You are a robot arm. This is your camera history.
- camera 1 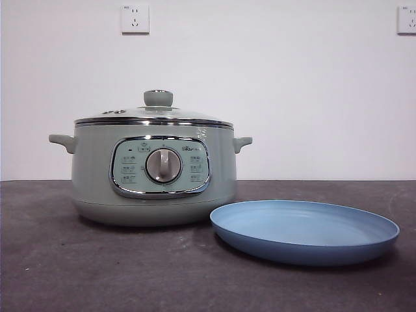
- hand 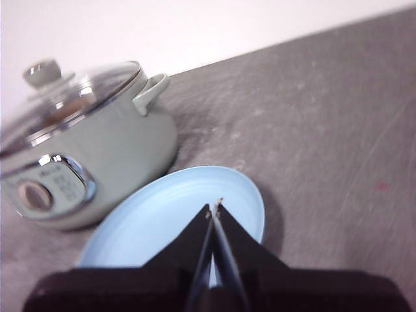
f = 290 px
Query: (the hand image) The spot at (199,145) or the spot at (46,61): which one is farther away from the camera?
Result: The spot at (199,145).
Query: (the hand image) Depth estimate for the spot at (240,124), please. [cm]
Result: ~46.1 centimetres.
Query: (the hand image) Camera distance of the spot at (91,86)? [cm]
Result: ~48.4 centimetres.
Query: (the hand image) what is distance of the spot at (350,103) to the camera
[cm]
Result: ~38.6 centimetres.
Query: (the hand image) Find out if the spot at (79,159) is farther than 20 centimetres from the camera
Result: Yes.
